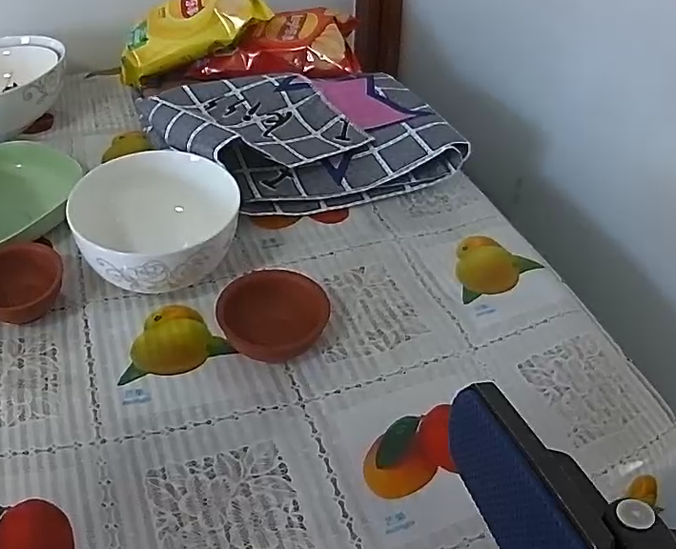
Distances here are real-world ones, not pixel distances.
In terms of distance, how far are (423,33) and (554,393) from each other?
0.55m

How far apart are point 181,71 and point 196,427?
1.502 ft

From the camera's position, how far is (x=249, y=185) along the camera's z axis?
0.47 metres

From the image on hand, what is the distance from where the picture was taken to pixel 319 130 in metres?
0.53

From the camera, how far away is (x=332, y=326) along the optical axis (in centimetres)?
39.9

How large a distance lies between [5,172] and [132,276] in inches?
9.19

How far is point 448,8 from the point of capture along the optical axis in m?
0.68

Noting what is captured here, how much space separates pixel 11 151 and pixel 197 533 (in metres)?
0.40

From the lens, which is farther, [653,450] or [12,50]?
[12,50]

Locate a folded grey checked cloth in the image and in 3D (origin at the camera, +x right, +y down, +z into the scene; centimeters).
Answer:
(312,140), at (-2.1, -12.0, 52.0)

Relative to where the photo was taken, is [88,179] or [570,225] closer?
[88,179]

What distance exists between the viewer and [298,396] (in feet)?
1.16

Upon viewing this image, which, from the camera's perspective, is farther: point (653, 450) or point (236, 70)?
point (236, 70)

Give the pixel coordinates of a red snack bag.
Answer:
(286,45)

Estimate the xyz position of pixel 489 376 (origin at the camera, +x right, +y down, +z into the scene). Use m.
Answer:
(0.102, 0.067, 0.378)

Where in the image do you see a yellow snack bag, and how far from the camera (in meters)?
[194,23], 0.585 meters

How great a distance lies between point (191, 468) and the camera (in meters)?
0.31

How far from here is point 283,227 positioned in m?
0.47

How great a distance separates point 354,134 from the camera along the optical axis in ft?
1.72

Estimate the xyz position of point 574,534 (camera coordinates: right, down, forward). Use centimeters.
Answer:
(3.7, 3.8, 7.7)
